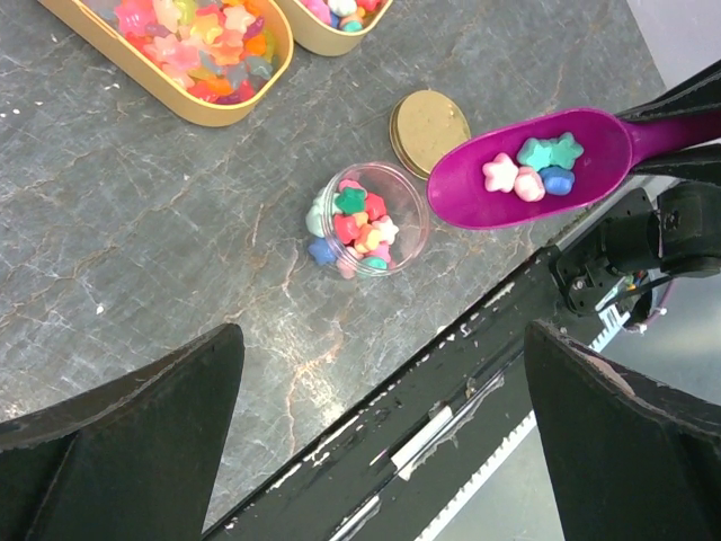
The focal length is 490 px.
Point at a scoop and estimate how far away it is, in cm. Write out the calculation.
Position in the image: (620, 143)
Edge pixels: (577, 108), (602, 197)
Span in pixels = √((602 − 577)² + (197 − 108)²) = 92 px
Actual span ≈ 5.5 cm
Depth = focal length × actual span / span in pixels = 490 × 5.5 / 92 = 29.3 cm
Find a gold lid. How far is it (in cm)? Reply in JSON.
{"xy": [427, 121], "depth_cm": 44.4}
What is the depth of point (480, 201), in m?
0.299
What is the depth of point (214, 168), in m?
0.354
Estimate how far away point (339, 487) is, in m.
0.369
